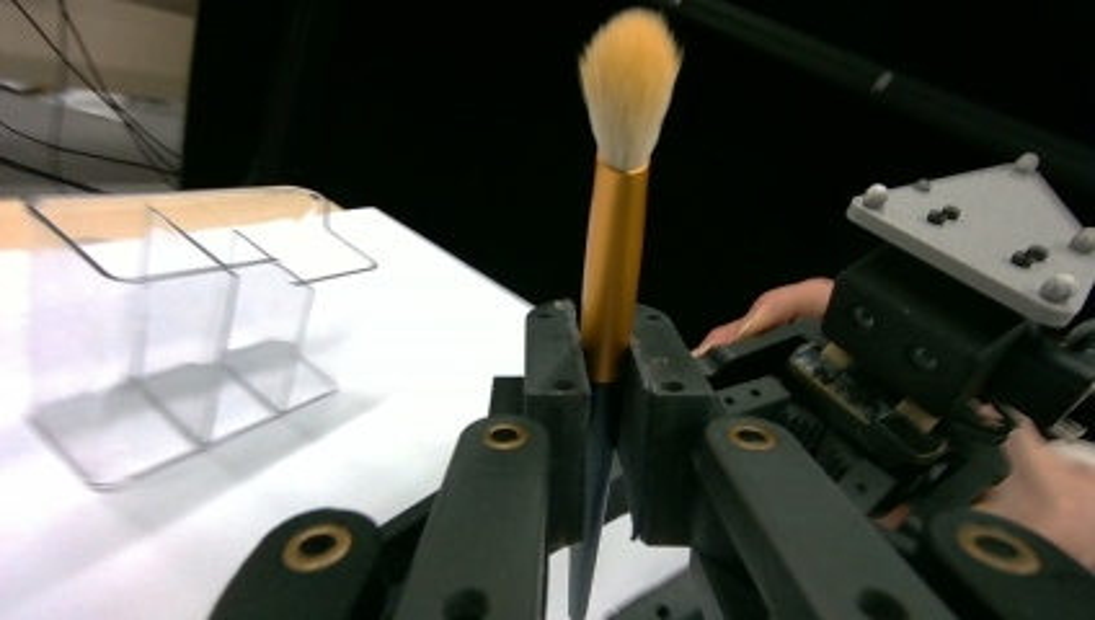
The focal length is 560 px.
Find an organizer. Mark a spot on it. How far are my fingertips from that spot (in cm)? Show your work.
Where the fingertips would meet: pixel (597, 341), depth ~ 11.2 cm
Organizer: pixel (171, 293), depth ~ 19.9 cm
Ahead = object depth - fingertip depth = 19.9 - 11.2 = 8.7 cm
Right of the fingertips ~ -14.4 cm
Down from the fingertips ~ -1.2 cm
Distance = sqrt(ahead**2 + right**2 + down**2) = sqrt(8.7**2 + (-14.4)**2 + (-1.2)**2) = 16.9 cm
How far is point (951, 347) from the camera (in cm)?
13.1
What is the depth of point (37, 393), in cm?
22.8
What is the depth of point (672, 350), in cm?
8.7
